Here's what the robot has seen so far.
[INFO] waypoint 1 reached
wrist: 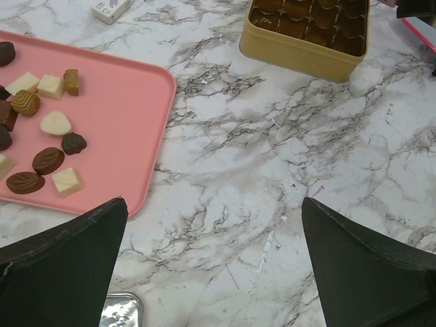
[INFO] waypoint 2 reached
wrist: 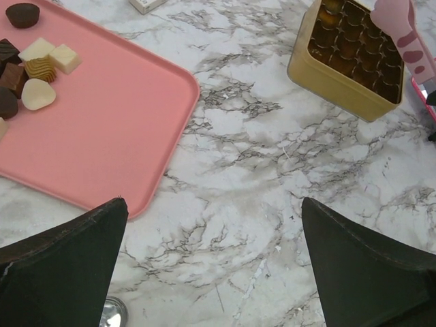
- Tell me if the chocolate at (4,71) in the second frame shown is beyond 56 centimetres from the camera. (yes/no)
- No
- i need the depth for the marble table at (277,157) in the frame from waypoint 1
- 40.1 centimetres
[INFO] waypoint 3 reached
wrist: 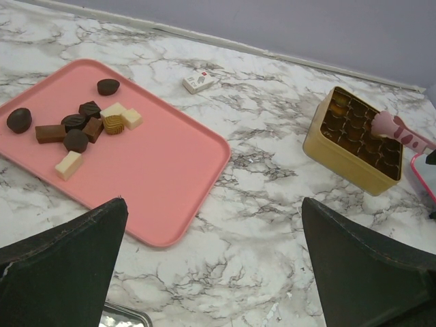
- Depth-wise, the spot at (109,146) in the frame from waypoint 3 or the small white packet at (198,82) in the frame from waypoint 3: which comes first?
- The spot at (109,146) in the frame from waypoint 3
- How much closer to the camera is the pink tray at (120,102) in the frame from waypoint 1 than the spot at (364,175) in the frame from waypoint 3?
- 13.9 centimetres
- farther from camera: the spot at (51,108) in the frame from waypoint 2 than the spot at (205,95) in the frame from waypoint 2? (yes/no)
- No
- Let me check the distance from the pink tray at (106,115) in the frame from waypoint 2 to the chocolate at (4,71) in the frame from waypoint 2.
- 11.4 centimetres
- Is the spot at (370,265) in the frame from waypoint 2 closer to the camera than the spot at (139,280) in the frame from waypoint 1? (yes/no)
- Yes
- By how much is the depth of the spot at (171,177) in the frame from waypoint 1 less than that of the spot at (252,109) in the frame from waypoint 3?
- 21.7 centimetres
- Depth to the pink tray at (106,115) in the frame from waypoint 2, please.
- 36.3 centimetres
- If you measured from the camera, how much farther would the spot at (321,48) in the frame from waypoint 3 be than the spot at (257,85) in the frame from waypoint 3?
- 11.2 centimetres
